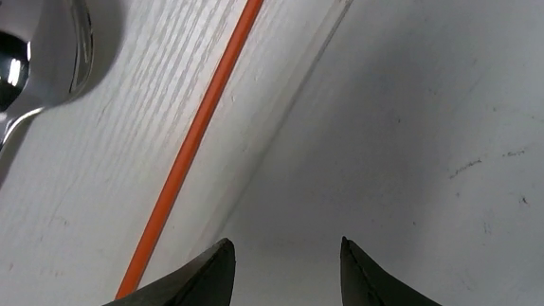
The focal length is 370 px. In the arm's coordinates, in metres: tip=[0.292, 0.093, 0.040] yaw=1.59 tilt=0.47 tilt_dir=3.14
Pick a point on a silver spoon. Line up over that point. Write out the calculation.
Silver spoon: pixel (45, 22)
Where the gripper would land: (289, 218)
Offset right in the picture ≈ -0.076 m
Offset up in the picture ≈ 0.082 m
Picture right, in the arm's axes = (cos(yaw), sin(yaw)) = (cos(1.59), sin(1.59)) = (-0.019, 1.000)
Picture up, in the arm's axes = (-sin(yaw), cos(yaw)) = (-1.000, -0.019)
Move = offset right * picture right + offset up * picture up = -0.076 * (-0.019, 1.000) + 0.082 * (-1.000, -0.019) = (-0.081, -0.078) m
New position = tip + move = (0.292, 0.093) + (-0.081, -0.078) = (0.211, 0.015) m
Length of the move = sqrt((-0.081)^2 + (-0.078)^2) = 0.112 m
Lined up already (within 0.02 m)? 0.112 >= 0.02, so no
